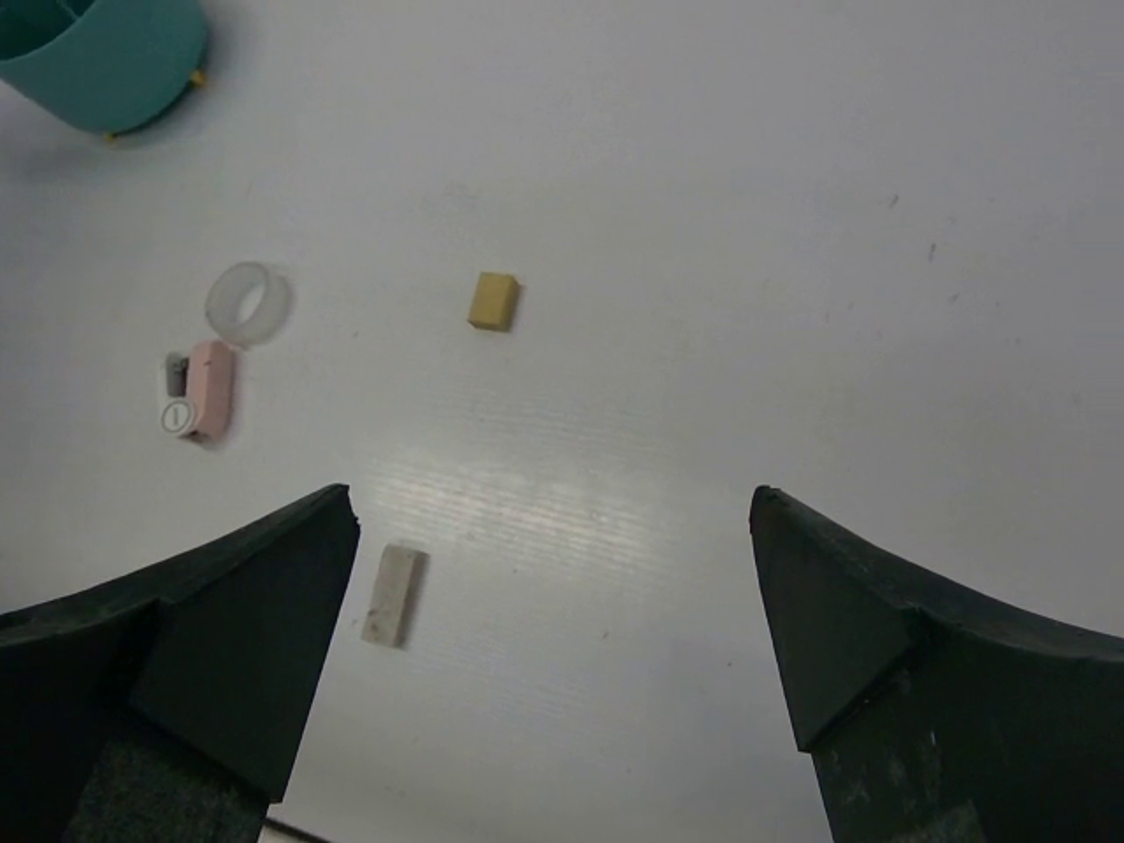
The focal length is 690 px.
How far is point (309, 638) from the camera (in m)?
0.125
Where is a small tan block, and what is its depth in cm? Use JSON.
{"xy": [497, 290], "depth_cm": 41.1}
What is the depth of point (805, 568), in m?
0.114
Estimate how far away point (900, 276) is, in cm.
36.3
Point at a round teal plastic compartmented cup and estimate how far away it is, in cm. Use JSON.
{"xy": [102, 62], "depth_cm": 47.8}
